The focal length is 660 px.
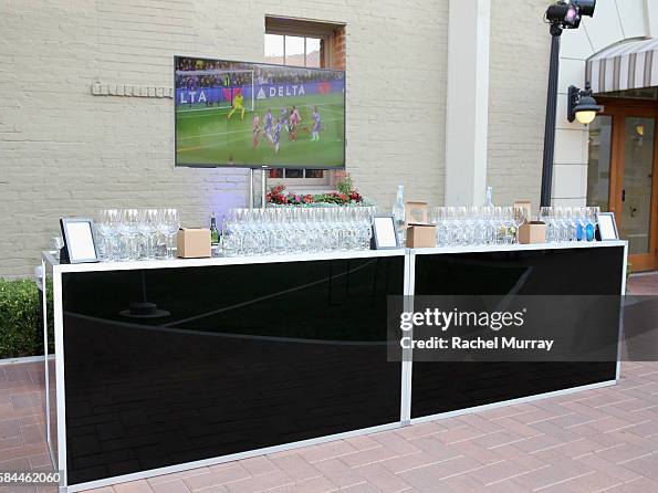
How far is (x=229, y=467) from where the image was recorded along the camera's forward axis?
339cm

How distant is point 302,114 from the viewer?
7128 millimetres

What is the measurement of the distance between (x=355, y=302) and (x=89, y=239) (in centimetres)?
146

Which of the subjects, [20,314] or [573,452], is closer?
[573,452]

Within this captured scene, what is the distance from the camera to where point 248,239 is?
3494 millimetres

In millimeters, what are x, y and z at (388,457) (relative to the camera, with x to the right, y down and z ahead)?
(321, 1133, 3554)

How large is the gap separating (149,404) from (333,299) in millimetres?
1104

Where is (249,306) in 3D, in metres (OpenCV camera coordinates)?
(-0.41, 0.31, 3.41)

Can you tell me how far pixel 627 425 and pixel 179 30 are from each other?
5.50 m

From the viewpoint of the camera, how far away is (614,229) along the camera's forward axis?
4.75 m

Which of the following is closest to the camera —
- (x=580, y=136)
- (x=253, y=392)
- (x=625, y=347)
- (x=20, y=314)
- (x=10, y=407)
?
(x=253, y=392)

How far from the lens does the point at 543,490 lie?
3221mm

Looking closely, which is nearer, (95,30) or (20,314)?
(20,314)

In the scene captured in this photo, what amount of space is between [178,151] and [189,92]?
23.2 inches

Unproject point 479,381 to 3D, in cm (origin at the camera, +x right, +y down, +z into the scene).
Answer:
(96, 87, 423)

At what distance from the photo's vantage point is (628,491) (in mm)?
3225

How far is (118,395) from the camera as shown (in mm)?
3117

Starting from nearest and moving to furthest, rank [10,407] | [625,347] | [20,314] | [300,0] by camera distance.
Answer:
[10,407], [20,314], [625,347], [300,0]

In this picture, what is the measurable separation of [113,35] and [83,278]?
14.1 feet

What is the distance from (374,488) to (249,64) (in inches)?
183

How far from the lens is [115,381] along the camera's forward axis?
311 cm

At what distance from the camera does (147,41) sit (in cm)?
668

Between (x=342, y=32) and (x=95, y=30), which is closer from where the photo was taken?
(x=95, y=30)
